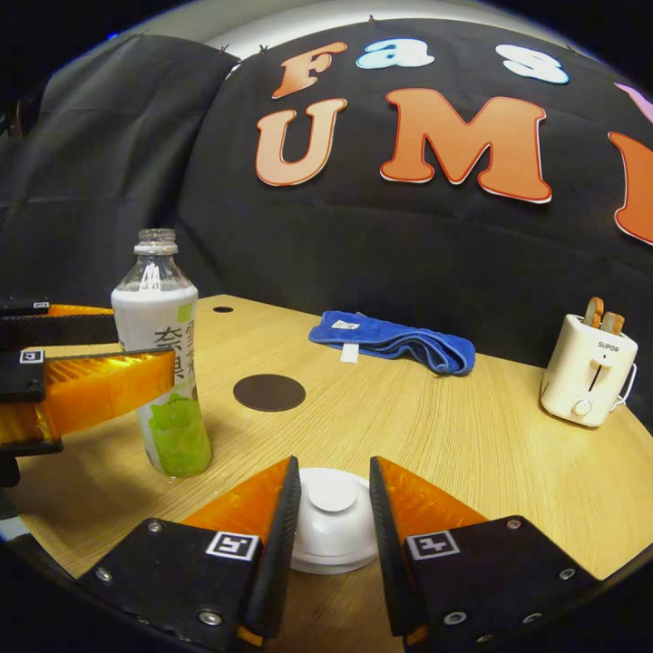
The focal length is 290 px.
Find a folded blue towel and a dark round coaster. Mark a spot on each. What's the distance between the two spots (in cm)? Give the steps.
Folded blue towel: at (394, 340), depth ~ 51.8 cm
Dark round coaster: at (268, 393), depth ~ 35.6 cm
Difference in the image plane ~ 20.8 cm
Depth difference = 51.8 - 35.6 = 16.2 cm
Distance = sqrt(difference in the image plane**2 + depth difference**2) = sqrt(20.8**2 + 16.2**2) = 26.4 cm
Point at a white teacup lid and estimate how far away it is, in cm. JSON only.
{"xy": [332, 517], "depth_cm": 11.1}
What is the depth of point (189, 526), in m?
0.064
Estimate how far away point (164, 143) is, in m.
0.645
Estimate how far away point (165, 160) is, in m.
0.682
